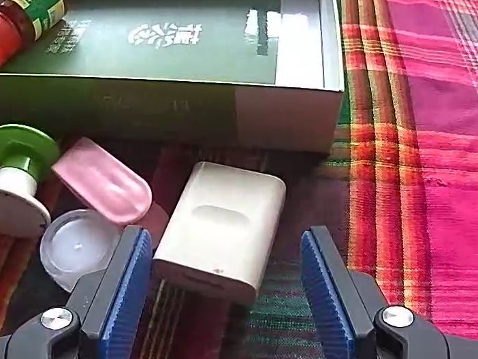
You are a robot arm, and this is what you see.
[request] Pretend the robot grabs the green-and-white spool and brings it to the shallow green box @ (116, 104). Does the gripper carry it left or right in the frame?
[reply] right
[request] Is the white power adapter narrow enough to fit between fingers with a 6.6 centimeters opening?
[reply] yes
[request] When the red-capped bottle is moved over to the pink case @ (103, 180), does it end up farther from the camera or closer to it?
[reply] closer
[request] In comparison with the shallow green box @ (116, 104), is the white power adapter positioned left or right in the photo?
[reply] right
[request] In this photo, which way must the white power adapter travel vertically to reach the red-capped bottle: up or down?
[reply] up
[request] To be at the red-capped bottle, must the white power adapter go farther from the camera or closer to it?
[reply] farther
